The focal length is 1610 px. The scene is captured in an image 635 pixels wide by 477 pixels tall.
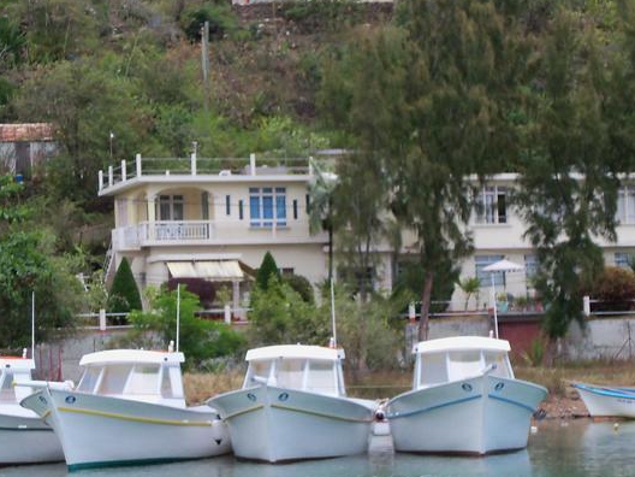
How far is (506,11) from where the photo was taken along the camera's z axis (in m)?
55.8

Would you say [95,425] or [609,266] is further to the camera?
[609,266]

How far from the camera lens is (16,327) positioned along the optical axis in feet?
167

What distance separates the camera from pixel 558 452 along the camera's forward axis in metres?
40.2

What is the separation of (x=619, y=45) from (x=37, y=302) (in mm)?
21811

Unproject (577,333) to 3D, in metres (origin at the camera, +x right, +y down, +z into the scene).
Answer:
(9.33, 3.38, 57.61)

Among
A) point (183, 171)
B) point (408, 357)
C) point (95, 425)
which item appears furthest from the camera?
point (183, 171)

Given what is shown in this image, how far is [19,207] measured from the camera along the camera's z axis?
5965 centimetres

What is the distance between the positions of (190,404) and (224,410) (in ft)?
18.5

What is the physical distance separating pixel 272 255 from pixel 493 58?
1251 centimetres

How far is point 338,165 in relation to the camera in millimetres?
57371

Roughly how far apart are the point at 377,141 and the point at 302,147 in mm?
14177

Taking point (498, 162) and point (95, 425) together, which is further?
point (498, 162)

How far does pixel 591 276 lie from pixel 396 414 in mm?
16935

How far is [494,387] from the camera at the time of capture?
3976 cm

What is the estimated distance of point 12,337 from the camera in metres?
50.8

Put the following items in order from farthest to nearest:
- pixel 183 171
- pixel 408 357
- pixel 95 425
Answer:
pixel 183 171
pixel 408 357
pixel 95 425

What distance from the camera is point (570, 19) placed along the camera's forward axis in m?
57.5

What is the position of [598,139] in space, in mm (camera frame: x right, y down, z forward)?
(9650, -3409, 55297)

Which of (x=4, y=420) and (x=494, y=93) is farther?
(x=494, y=93)

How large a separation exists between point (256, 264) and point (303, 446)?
23335 mm

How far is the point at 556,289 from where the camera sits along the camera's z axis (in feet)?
183

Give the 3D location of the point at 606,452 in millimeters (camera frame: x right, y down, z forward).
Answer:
(7100, 5240, 39434)
